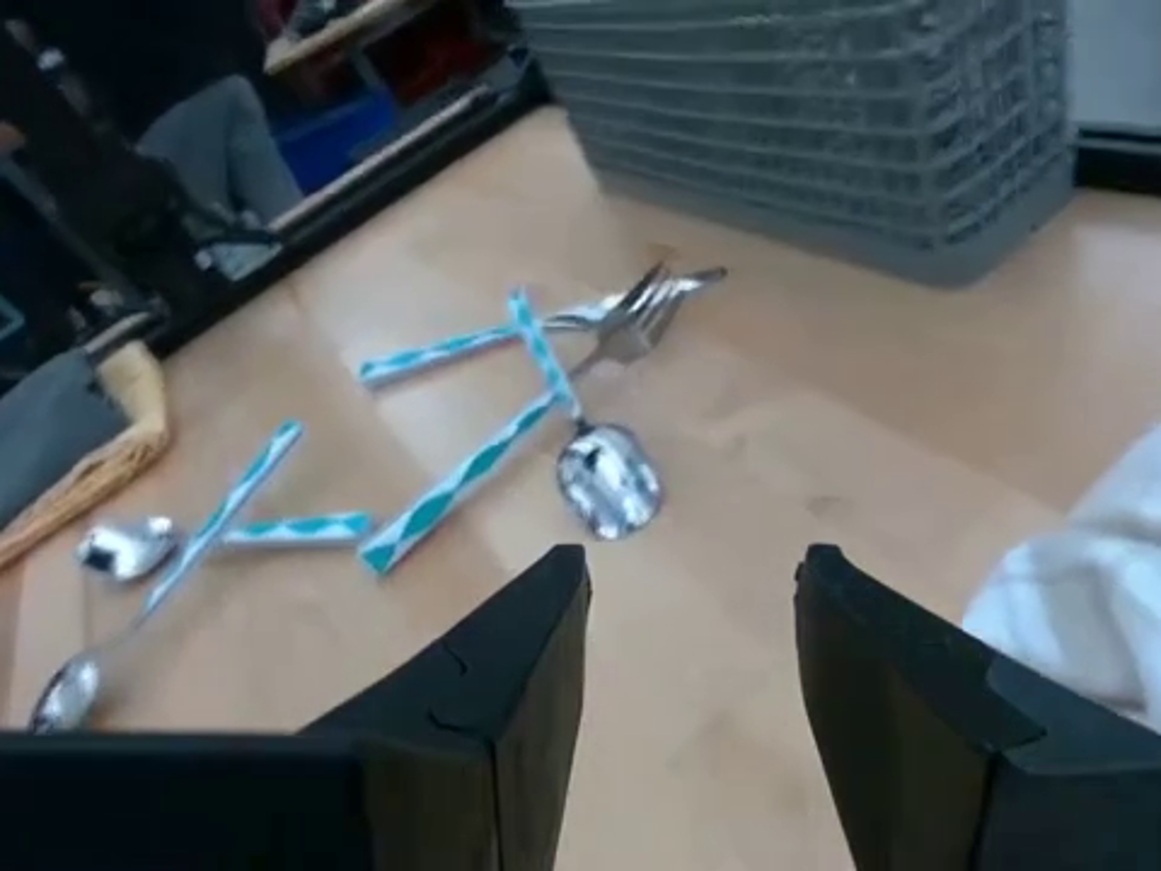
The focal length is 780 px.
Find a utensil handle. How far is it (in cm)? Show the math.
Position in the image: (390, 543)
Edge pixels: (368, 562), (550, 410)
Apparent size = sqrt((550 - 368)^2 + (562 - 410)^2) = 237 px
Physical size: about 10.9 cm
Depth = focal length * physical size / apparent size = 780 * 10.9 / 237 = 35.9 cm
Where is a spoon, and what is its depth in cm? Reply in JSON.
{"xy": [68, 700], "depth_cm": 34.6}
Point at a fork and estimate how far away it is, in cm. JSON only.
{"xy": [639, 322], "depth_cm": 40.9}
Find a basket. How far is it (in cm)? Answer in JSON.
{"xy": [847, 124], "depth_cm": 30.9}
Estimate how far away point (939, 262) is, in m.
0.328
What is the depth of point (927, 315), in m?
0.325
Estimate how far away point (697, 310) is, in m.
0.395
